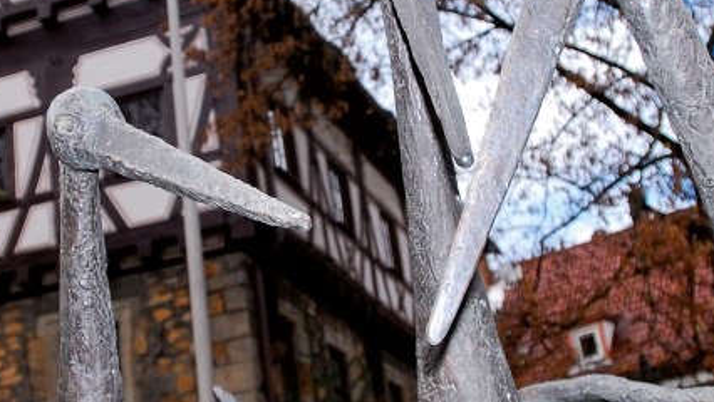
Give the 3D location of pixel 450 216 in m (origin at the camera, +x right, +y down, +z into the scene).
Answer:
(0.15, 0.03, 2.09)

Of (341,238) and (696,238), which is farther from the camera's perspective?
(341,238)

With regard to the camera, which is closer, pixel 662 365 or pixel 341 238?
pixel 662 365

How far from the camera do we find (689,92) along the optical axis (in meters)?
1.96

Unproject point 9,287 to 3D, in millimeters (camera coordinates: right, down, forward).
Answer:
(-3320, 822, 11697)

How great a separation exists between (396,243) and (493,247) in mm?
6720

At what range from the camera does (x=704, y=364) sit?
8.48 m

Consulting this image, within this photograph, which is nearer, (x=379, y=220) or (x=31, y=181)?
(x=31, y=181)

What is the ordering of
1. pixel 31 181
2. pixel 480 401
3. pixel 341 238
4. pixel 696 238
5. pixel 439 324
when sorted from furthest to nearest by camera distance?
pixel 341 238 > pixel 31 181 > pixel 696 238 > pixel 480 401 > pixel 439 324

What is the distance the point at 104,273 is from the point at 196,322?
24.7 feet

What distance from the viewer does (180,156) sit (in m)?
1.85

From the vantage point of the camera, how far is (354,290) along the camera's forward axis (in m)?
13.6

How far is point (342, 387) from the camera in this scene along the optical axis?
45.1ft

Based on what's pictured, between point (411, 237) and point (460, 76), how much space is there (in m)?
7.25

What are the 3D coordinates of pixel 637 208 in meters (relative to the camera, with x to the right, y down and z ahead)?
(1.95, 0.06, 8.86)

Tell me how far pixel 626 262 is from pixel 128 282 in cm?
493

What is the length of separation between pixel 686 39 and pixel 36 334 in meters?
10.7

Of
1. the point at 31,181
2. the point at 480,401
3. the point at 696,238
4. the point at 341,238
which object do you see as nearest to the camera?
the point at 480,401

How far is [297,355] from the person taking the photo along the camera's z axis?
41.4 feet

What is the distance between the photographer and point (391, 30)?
2.10 meters

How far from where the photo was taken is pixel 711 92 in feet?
6.45

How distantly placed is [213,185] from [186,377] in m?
9.83

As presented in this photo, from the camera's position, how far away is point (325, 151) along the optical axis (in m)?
14.3
